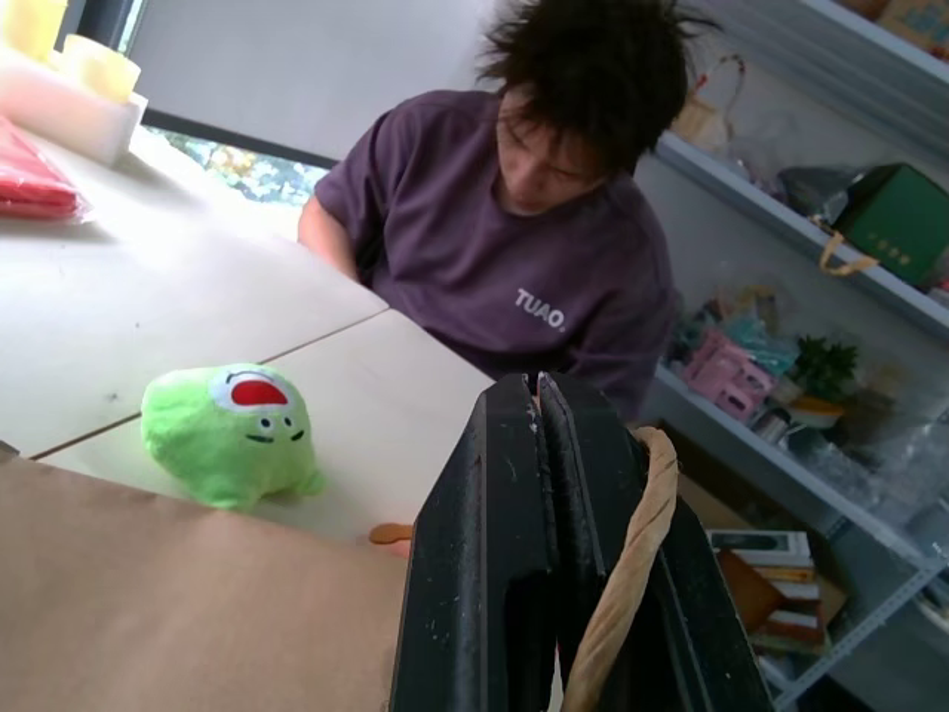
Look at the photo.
(1) Is the green plush toy's width under 15 centimeters?
Solution: Yes.
(2) Please tell me the depth of the green plush toy as seen from the camera. Use cm. Roughly is fine. Number only.
Solution: 28
